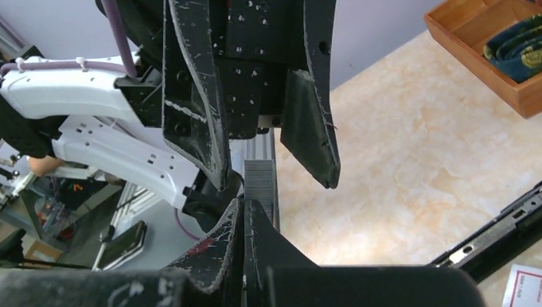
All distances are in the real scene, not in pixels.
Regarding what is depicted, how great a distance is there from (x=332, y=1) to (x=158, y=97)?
186 millimetres

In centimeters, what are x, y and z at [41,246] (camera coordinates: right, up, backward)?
(-222.4, -90.0, -320.5)

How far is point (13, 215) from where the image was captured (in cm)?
310.0

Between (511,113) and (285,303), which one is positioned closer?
(285,303)

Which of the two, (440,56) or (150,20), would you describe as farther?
(440,56)

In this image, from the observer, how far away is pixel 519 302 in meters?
0.292

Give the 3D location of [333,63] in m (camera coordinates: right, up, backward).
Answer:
(0.128, 0.185, -0.713)

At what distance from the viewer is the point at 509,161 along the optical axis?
38.6 centimetres

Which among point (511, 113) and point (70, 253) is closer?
point (511, 113)

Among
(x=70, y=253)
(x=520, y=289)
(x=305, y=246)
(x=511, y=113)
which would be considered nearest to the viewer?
(x=520, y=289)

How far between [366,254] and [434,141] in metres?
0.179

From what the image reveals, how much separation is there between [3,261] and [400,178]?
9.718 feet

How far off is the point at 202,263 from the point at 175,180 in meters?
0.411

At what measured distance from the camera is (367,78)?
0.655m

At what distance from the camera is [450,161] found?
17.02 inches

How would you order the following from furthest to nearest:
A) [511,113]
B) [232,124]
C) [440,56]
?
[440,56]
[511,113]
[232,124]

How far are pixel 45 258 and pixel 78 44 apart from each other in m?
3.326

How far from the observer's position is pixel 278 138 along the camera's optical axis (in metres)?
0.722

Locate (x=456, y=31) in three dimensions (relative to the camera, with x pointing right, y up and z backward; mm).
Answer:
(270, 178, -512)

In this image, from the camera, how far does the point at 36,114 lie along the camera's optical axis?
0.413 metres

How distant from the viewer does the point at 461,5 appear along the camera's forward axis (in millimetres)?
568

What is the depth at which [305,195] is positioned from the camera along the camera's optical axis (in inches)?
22.12

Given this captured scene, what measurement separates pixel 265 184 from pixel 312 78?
7.0cm
